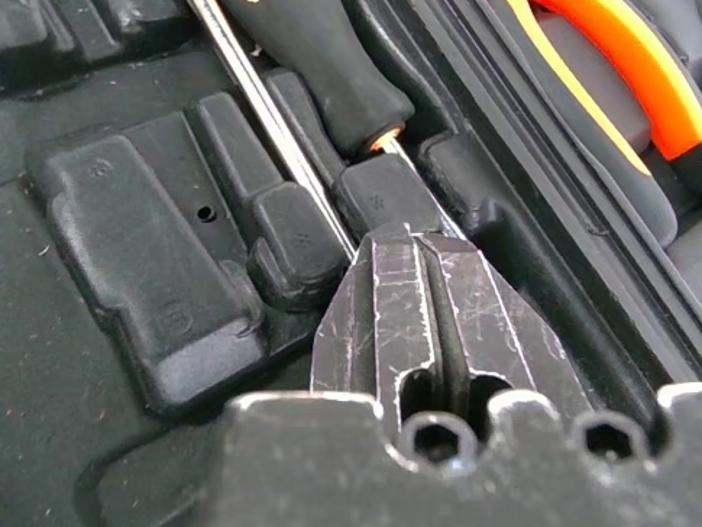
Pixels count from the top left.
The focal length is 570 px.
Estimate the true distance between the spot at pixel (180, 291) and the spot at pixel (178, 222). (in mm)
~13 millimeters

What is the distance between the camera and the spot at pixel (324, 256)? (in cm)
~10.9 centimeters

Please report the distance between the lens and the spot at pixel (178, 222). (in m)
~0.103 meters

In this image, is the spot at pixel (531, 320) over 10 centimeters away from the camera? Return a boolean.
false

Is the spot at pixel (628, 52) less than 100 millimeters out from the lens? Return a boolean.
false

